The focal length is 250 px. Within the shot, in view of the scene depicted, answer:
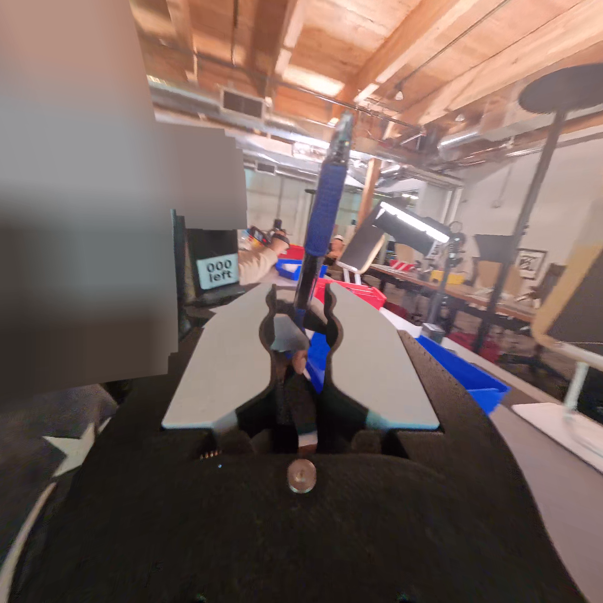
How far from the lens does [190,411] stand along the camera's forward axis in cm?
6.5

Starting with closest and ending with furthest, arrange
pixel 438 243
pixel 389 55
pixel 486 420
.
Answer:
pixel 486 420
pixel 438 243
pixel 389 55

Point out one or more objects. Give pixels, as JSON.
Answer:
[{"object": "red bin", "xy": [355, 290]}]

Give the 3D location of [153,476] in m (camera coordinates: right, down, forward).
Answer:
(-0.031, 0.037, 0.053)

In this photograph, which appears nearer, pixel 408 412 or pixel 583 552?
pixel 408 412

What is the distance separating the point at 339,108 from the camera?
14.753 ft

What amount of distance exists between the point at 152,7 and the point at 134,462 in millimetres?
5188

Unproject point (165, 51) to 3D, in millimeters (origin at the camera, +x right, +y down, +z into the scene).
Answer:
(-2067, -3784, 3832)

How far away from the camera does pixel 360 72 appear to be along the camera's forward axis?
374.7 cm

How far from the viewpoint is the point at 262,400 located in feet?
0.226

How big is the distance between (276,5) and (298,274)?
3.521 m

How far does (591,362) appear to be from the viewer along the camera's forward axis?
0.463m

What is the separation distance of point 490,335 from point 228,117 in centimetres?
480.0

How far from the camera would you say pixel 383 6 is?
8.843 feet

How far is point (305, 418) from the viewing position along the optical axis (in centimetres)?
39.8

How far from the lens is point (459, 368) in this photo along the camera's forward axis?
50.6 centimetres

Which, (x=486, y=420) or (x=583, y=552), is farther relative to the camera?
(x=583, y=552)

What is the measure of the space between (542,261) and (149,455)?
3.644 metres
